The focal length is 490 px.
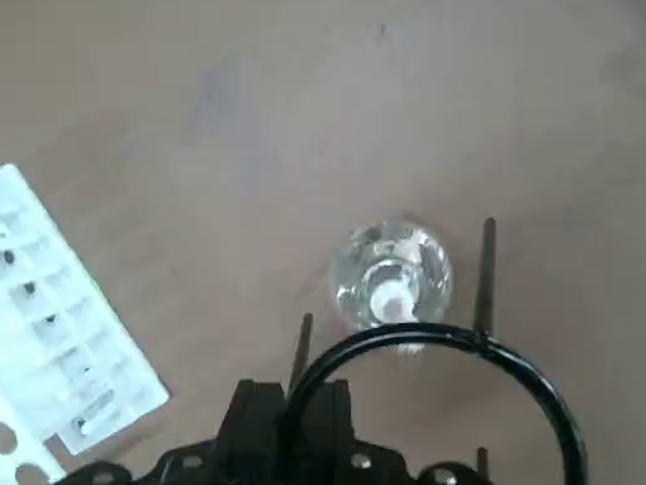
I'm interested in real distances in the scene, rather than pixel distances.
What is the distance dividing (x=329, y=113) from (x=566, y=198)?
0.171 meters

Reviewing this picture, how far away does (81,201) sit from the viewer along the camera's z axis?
0.374 meters

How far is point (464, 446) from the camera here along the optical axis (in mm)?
365

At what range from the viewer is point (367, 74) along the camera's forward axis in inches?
13.19

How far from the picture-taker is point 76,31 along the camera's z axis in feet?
1.166

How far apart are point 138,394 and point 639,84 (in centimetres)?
42.2

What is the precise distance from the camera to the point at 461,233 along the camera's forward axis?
0.343 metres

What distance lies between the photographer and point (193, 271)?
1.218 feet

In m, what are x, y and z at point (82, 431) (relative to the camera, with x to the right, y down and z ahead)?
(-0.189, 0.149, 0.381)

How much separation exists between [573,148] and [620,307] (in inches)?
4.53

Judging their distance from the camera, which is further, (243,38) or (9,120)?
(9,120)

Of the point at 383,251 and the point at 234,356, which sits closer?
the point at 383,251

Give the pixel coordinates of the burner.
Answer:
(390, 274)

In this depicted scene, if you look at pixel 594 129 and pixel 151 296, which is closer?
pixel 594 129

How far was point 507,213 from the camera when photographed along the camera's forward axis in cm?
33.7

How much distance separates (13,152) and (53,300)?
4.65 inches

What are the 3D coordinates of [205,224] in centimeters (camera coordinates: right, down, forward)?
(-8.7, -1.3, 36.5)

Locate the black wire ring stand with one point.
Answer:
(426,336)

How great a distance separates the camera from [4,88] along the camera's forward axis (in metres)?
0.368
